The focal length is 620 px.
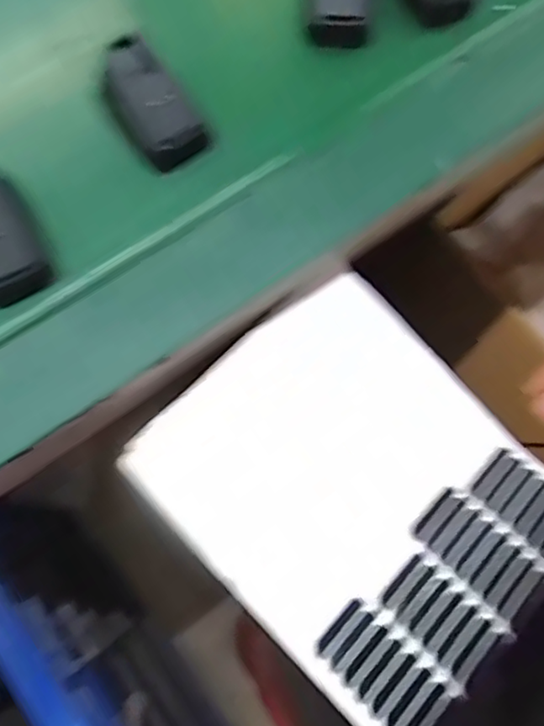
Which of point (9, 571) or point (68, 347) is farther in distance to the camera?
point (9, 571)

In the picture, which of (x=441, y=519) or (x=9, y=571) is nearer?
(x=441, y=519)

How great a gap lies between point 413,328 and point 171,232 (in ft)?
0.501

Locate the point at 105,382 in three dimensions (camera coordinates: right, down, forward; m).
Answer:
(-0.090, 0.010, 0.335)

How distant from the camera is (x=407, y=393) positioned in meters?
0.366

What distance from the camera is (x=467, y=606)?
0.329m

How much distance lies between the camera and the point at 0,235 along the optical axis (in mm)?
303

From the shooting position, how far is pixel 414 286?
2.199ft

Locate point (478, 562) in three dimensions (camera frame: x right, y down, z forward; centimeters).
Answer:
(11.0, 10.5, 33.7)

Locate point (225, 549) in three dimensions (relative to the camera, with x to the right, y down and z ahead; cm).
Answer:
(-2.4, 9.6, 32.8)

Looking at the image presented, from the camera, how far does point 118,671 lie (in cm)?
54.8

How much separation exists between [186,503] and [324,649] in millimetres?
100

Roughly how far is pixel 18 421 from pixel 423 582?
224 mm

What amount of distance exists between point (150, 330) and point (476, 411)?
0.637 ft

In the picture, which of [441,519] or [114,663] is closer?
[441,519]

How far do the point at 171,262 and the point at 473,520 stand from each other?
217mm

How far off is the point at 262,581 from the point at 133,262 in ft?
0.595

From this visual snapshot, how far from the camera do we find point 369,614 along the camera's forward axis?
32.9 cm

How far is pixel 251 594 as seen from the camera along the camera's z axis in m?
0.326

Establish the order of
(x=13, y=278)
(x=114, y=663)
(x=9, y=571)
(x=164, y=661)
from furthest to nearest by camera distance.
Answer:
1. (x=164, y=661)
2. (x=114, y=663)
3. (x=9, y=571)
4. (x=13, y=278)

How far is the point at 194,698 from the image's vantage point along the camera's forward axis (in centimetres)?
62.3

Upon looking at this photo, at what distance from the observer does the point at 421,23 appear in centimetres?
37.2

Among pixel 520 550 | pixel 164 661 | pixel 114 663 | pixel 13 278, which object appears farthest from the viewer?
pixel 164 661
